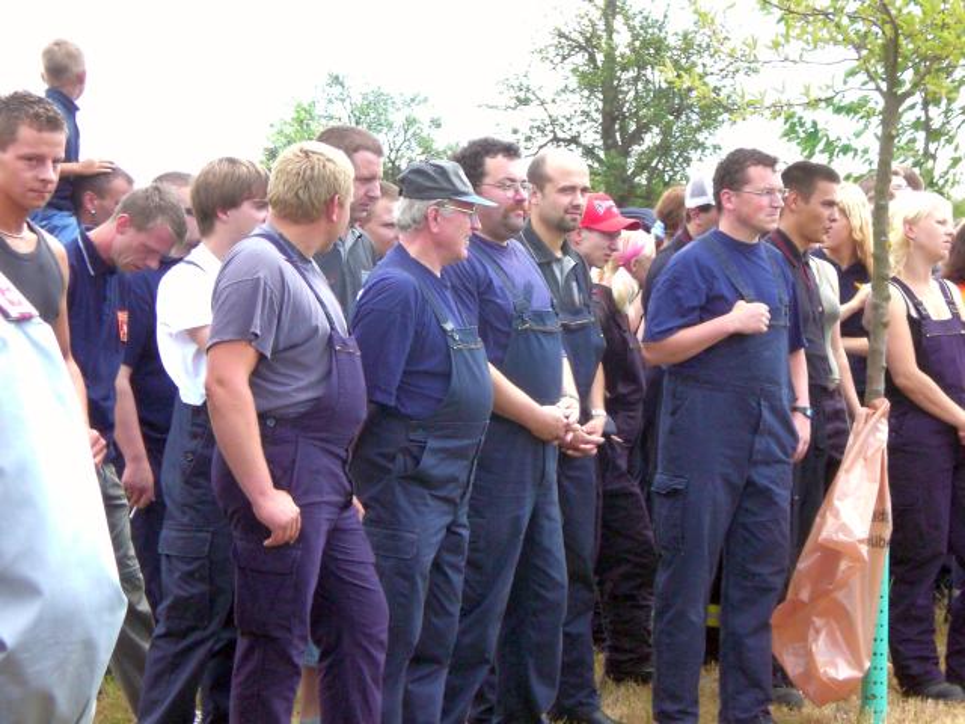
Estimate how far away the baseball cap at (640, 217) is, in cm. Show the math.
Opposite edges: (619, 207), (652, 228)
Actual span ≈ 15.3 cm
Span in pixels = √((652 - 619)² + (228 - 207)²) = 39 px
Focal length ≈ 3170 px
Depth = focal length · actual span / span in pixels = 3170 · 15.3 / 39 = 1243.6 cm
